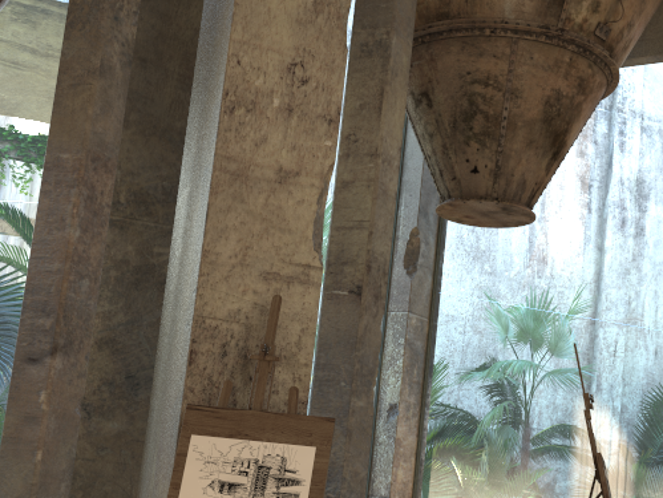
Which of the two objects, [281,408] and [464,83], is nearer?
[281,408]

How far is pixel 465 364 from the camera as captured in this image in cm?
5153

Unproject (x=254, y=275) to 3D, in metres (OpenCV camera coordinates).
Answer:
(-0.38, 0.13, 5.81)

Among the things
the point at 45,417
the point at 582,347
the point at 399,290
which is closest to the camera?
the point at 45,417

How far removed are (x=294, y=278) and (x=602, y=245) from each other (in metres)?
51.1

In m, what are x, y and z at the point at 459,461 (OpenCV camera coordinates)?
(5.62, 9.36, 50.75)

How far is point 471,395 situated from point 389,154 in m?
45.7

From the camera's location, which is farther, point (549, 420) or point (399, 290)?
point (549, 420)

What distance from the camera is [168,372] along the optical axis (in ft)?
20.2

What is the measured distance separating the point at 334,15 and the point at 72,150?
1948 millimetres

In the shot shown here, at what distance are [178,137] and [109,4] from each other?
7.37ft

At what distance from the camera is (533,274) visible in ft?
175

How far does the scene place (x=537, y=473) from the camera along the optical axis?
4791cm

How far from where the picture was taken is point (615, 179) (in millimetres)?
55774

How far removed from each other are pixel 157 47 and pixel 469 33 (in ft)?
8.25

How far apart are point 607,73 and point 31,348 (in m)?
5.17

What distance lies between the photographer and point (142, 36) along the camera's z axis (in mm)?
9554

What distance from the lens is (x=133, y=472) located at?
9223mm

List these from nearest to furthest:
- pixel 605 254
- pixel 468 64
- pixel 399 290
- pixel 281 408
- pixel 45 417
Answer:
pixel 281 408 → pixel 45 417 → pixel 468 64 → pixel 399 290 → pixel 605 254

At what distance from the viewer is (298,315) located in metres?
5.84

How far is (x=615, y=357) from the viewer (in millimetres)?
54392

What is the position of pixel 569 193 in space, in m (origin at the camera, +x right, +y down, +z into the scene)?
(11.30, -2.62, 55.42)

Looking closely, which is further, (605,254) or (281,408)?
(605,254)
